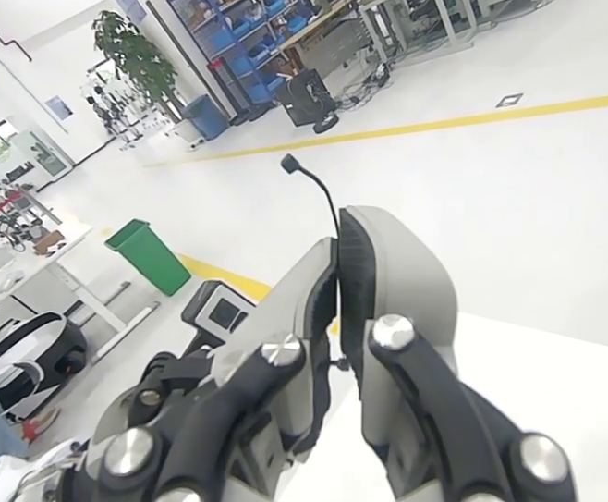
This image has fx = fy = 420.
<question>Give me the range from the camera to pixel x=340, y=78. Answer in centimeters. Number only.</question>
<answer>431.4</answer>
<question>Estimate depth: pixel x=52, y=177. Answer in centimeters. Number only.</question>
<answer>636.1</answer>
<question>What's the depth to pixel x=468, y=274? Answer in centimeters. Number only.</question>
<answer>149.3</answer>
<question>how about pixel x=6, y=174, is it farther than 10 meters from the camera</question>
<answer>nope</answer>
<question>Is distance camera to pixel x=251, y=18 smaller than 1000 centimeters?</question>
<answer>yep</answer>
